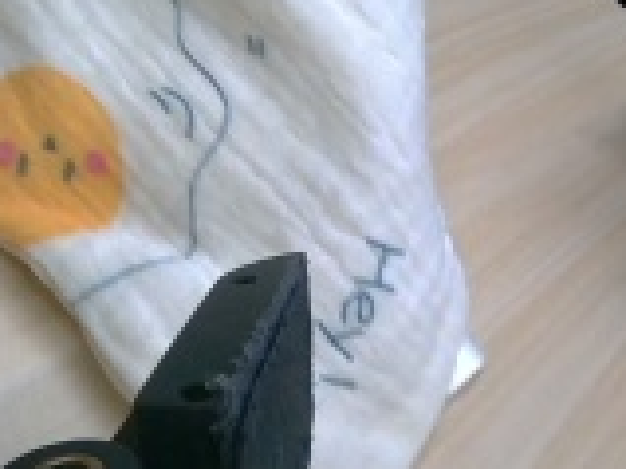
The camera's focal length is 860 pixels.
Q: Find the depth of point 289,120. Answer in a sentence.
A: The camera sees point 289,120 at a depth of 6.5 inches.
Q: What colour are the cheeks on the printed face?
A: The cheeks are pink.
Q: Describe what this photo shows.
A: A crinkled, printed fabric lies on a pale surface with a wood-grain look. Part of a dark gripper reaches in from the bottom of the view. The image is a little blurry, and no other objects stand out clearly.
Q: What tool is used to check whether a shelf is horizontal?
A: A spirit level
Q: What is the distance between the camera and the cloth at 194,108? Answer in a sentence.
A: From the lens, the cloth at 194,108 is about 6.5 inches away.
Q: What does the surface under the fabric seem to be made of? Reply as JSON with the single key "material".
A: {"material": "wood or a wood-look laminate"}
